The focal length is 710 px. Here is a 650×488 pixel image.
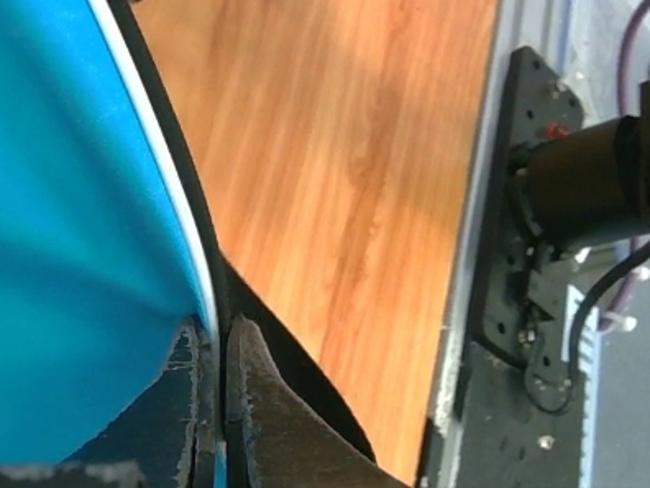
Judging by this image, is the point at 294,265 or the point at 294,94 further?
the point at 294,94

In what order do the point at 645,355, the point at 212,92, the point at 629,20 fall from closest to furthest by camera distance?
the point at 212,92 < the point at 645,355 < the point at 629,20

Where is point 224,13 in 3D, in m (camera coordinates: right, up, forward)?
(-0.044, 0.099, 0.303)

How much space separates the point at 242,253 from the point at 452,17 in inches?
9.01

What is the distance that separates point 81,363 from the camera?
0.487 feet

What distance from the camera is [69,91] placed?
131 mm

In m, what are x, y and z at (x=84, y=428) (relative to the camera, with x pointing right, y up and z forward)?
(-0.054, -0.041, 0.152)

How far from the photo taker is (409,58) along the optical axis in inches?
15.37

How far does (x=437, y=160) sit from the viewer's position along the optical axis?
1.266ft

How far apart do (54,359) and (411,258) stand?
8.94 inches

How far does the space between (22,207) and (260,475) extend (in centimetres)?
9.3

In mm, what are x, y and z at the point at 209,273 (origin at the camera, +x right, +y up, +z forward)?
(-22, -6, 132)

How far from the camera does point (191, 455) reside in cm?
8.0

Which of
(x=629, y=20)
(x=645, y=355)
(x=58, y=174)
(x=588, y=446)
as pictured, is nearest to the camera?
(x=58, y=174)

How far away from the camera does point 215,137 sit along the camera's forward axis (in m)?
0.285

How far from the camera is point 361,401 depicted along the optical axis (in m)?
0.308

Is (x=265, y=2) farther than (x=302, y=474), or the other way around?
(x=265, y=2)

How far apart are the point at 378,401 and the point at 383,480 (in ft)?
0.808

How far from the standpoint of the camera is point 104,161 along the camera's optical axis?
0.436ft

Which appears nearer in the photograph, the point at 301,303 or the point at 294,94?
the point at 301,303

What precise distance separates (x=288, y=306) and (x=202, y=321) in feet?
0.521

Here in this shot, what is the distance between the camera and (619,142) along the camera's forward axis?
37.1 cm

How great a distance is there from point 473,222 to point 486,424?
10.5cm
